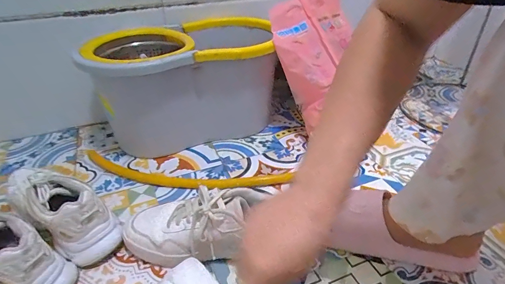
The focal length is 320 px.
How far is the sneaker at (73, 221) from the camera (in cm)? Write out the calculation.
Edges: (19, 169), (108, 255)
Actual size across the line of sight ≈ 20.9 cm
Apparent size = √((108 - 19)² + (255 - 169)²) = 124 px
Distance from the camera = focal length · actual size / apparent size = 320 · 20.9 / 124 = 53.9 cm
